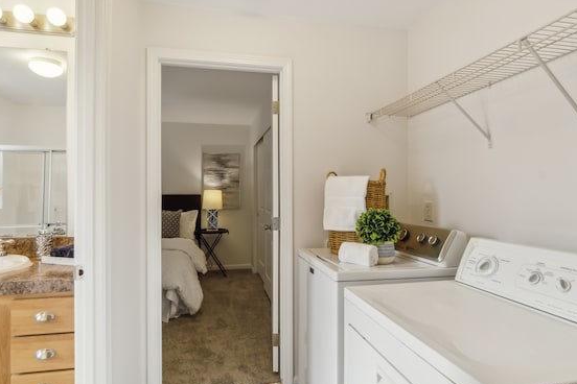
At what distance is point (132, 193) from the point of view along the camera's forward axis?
1.59 meters

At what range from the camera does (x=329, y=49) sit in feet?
6.68

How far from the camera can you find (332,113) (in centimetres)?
204

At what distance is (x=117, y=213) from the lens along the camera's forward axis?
1334mm

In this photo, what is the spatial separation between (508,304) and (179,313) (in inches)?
110

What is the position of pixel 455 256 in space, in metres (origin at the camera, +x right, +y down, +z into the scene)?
(0.77, 0.30, 1.46)

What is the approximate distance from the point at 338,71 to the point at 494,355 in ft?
5.81

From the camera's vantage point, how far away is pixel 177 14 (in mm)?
1817

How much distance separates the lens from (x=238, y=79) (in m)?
3.20

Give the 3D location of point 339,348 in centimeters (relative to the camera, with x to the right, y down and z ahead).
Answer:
(22, 67, 134)

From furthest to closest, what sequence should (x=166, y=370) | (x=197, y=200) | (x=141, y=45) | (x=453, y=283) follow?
(x=197, y=200), (x=166, y=370), (x=141, y=45), (x=453, y=283)

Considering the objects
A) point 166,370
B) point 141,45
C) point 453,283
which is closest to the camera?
point 453,283

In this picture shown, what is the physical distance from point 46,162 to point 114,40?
1.01m

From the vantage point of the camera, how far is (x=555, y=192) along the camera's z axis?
4.06 ft

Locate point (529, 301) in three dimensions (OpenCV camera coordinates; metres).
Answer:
(0.77, 0.35, 1.02)

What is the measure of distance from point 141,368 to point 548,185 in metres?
2.18

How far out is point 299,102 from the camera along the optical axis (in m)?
1.98

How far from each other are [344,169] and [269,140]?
158cm

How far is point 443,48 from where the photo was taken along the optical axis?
1826 mm

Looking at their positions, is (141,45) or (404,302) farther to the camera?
(141,45)

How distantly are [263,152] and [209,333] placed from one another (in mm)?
2070

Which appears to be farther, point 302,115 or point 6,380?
point 302,115

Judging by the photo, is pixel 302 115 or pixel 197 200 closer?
pixel 302 115
